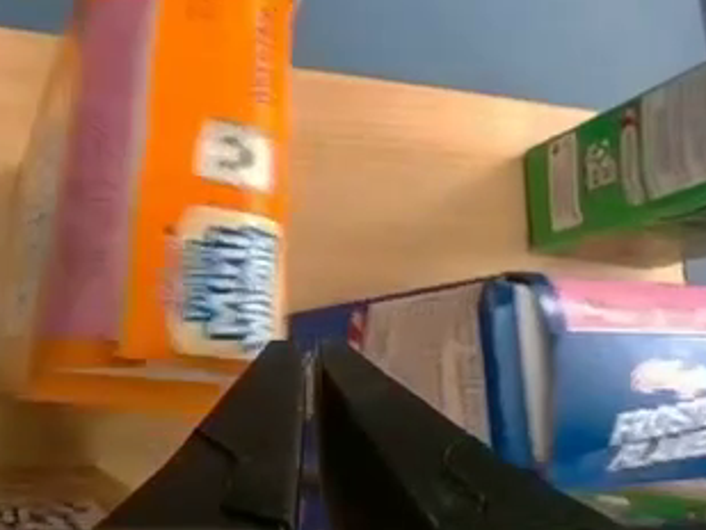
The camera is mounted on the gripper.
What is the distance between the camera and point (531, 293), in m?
0.141 m
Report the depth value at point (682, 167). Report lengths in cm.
24.2 cm
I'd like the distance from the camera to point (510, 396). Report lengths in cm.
13.9 cm
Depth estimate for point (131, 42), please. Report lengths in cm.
11.2 cm
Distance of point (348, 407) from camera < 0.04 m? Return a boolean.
false
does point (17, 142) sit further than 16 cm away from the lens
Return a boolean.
true
